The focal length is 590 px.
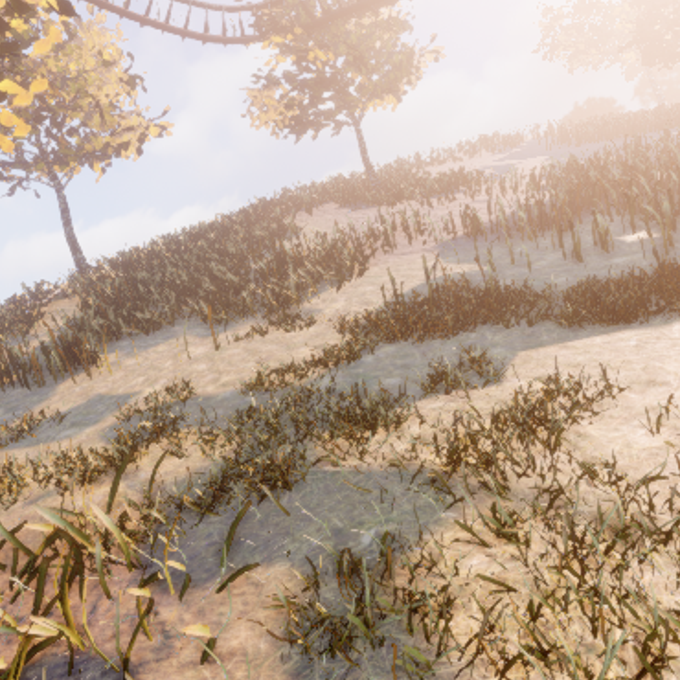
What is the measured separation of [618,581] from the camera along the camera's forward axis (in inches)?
163

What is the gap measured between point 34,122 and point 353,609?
2631 cm

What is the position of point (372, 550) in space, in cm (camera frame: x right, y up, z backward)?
(26, -174, -513)

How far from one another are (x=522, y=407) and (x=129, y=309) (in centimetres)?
1527

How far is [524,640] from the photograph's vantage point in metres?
3.85

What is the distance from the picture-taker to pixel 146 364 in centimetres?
1380

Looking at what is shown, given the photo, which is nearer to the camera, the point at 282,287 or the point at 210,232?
the point at 282,287

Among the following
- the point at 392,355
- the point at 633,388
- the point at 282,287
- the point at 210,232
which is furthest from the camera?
the point at 210,232

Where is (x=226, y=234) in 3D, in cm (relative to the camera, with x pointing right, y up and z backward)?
(-528, 498, -2673)

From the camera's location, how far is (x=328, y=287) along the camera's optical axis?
54.5 ft

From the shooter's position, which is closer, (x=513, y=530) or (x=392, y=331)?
(x=513, y=530)

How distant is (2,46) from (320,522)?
45.0 feet

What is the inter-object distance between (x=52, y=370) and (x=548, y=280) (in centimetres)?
1151

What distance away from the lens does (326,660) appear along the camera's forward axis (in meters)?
4.06

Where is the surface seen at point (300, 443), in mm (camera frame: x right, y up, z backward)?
(-522, -1291, -7665)

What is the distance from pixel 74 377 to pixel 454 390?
399 inches

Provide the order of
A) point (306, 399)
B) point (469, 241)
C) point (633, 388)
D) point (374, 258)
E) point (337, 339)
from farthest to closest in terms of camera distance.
1. point (374, 258)
2. point (469, 241)
3. point (337, 339)
4. point (306, 399)
5. point (633, 388)

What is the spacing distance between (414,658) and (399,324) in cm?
760

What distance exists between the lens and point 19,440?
10660mm

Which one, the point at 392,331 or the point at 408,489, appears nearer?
the point at 408,489

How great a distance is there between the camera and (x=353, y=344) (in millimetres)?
10246

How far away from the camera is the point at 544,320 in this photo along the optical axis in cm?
997

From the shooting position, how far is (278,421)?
312 inches
